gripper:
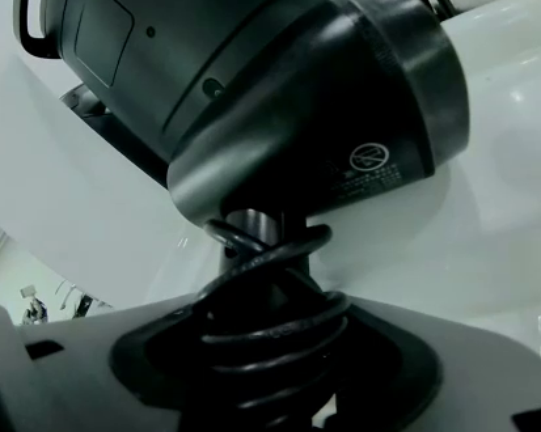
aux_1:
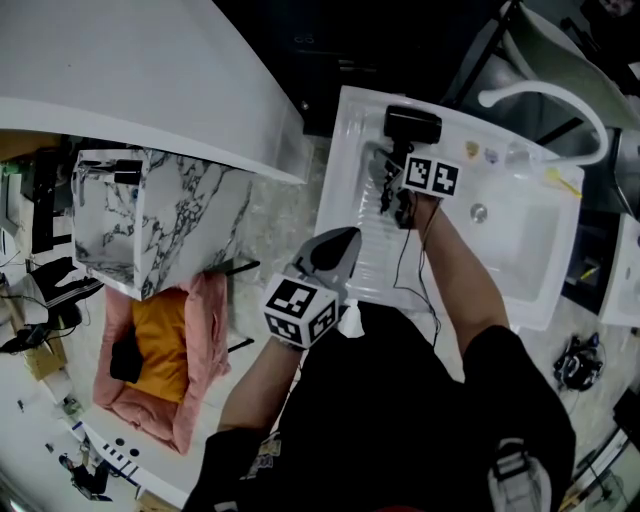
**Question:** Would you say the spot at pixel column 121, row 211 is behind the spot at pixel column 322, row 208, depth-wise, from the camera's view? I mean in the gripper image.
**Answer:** Yes

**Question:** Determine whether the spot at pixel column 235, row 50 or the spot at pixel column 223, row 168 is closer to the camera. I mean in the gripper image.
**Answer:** The spot at pixel column 223, row 168

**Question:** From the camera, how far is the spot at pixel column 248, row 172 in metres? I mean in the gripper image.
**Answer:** Around 0.09m

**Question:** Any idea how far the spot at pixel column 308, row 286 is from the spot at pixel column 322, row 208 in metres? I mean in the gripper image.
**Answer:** Around 0.04m

